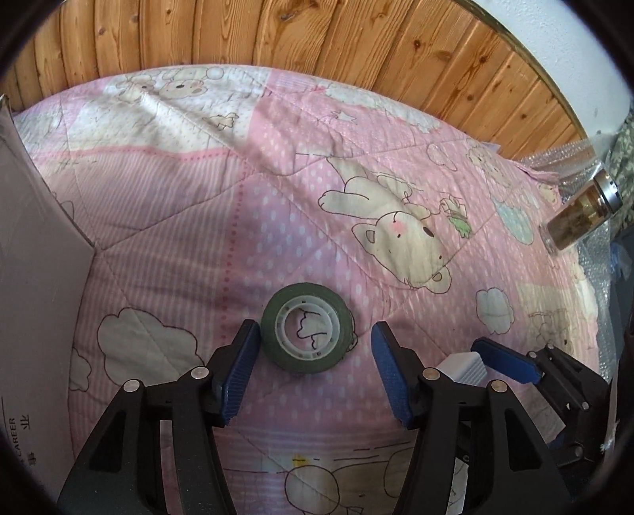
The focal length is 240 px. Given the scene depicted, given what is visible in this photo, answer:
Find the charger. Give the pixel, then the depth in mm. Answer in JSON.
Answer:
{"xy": [464, 367], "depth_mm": 109}

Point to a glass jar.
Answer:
(581, 216)

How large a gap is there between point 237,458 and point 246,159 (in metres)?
0.192

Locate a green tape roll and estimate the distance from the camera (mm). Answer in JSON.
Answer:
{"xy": [307, 329], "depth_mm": 125}

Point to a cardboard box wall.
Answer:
[40,277]

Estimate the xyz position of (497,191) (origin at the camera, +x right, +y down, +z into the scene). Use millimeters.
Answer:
(266, -103, 270)

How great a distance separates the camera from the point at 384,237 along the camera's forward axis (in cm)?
16.7

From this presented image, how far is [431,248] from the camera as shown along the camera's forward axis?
0.574 ft

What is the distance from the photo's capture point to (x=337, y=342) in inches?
4.78

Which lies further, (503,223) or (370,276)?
(503,223)

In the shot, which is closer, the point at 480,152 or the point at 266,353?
the point at 266,353

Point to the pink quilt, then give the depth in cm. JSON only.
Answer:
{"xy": [277, 198], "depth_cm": 15.8}

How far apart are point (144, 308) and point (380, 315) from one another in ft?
0.444

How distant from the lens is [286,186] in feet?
0.539

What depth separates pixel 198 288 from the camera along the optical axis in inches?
4.75

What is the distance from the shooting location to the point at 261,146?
0.178 metres

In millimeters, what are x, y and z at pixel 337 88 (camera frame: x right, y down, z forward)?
(31, -226, 259)

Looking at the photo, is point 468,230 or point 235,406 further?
point 468,230

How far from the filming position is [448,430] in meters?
0.049

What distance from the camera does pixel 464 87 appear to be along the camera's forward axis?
10.44 inches

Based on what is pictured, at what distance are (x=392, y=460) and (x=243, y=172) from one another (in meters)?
0.210

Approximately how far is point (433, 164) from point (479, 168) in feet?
0.398
